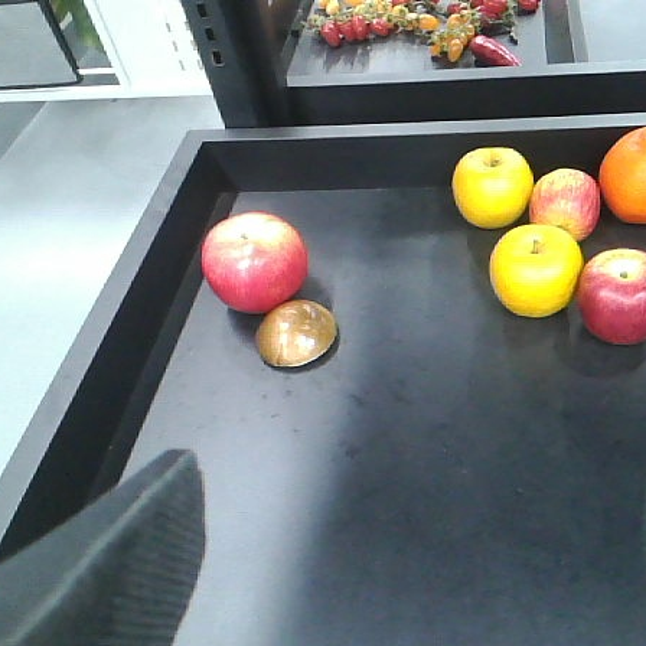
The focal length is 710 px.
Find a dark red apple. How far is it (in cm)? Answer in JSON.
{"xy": [253, 253], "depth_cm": 62.0}
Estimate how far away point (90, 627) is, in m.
0.08
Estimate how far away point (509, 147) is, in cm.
75.0
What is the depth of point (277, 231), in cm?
63.4
